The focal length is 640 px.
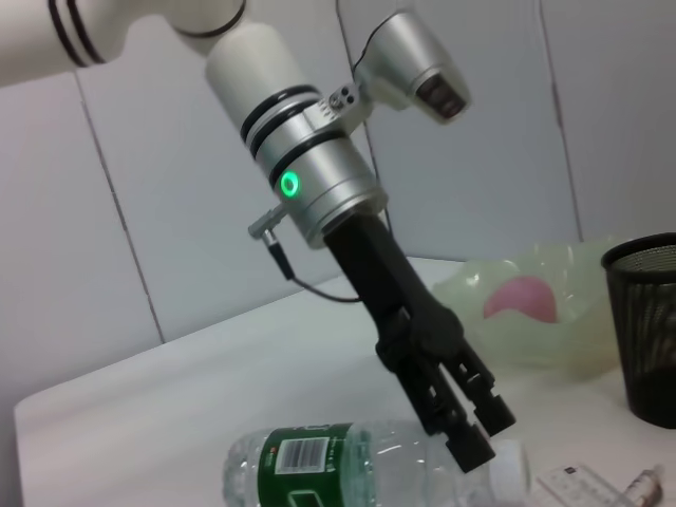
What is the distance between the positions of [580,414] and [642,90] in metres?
0.324

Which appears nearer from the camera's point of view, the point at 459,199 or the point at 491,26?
the point at 491,26

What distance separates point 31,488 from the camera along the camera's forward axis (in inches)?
22.06

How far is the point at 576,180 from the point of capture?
0.696m

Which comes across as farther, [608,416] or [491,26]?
[491,26]

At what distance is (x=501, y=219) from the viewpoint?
82.2cm

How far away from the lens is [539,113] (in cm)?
71.2

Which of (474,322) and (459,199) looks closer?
(474,322)

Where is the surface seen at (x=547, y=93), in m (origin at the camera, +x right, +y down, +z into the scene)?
(0.218, -0.174, 0.693)

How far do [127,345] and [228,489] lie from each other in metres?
0.596

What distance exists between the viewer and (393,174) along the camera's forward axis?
1010mm

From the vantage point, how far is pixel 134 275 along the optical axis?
36.00 inches

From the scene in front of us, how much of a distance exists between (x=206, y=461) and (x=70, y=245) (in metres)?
0.476

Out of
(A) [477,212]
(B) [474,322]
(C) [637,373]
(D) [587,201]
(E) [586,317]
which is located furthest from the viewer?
(A) [477,212]

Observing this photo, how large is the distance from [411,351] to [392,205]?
2.338 feet

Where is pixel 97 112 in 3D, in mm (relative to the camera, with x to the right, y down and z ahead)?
(-334, -192, 871)

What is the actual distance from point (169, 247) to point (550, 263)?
54.0 centimetres

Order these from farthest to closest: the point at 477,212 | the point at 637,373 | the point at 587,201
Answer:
the point at 477,212, the point at 587,201, the point at 637,373

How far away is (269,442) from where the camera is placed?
38.4 centimetres

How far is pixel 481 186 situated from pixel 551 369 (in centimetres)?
36.3

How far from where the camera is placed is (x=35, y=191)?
851 mm

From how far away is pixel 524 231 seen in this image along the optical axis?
79.3cm

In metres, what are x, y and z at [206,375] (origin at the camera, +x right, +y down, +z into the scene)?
(-0.159, 0.138, 0.734)
